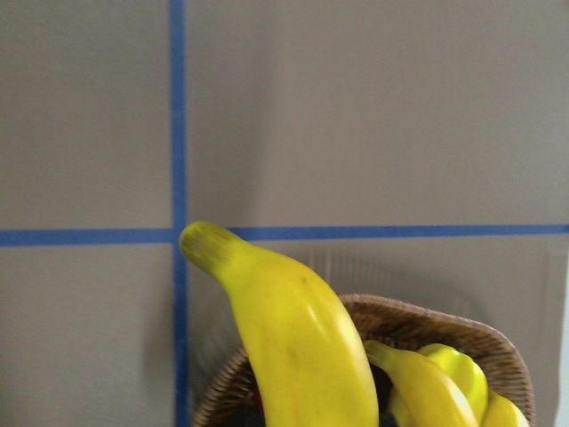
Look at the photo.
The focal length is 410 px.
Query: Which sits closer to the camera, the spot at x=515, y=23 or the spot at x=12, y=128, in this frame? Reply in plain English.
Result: The spot at x=515, y=23 and the spot at x=12, y=128 differ in depth, and the closer of them is the spot at x=12, y=128.
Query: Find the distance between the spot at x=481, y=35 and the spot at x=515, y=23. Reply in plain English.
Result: In the real scene, the spot at x=481, y=35 and the spot at x=515, y=23 are separated by 3.8 cm, point to point.
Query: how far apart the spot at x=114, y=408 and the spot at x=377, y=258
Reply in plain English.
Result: Going straight from the spot at x=114, y=408 to the spot at x=377, y=258 covers 21.9 cm.
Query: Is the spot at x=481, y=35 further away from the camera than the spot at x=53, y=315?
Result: Yes
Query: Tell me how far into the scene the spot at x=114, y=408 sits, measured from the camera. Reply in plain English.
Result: The spot at x=114, y=408 lies at roughly 27.8 cm from the camera.
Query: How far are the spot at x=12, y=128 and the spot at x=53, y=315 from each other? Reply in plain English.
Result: From the spot at x=12, y=128 to the spot at x=53, y=315 it is 11.9 cm.
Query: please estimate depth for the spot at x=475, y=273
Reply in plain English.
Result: The depth of the spot at x=475, y=273 is 35.9 cm.
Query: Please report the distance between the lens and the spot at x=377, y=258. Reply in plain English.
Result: Seen from the camera, the spot at x=377, y=258 lies at a depth of 32.9 cm.
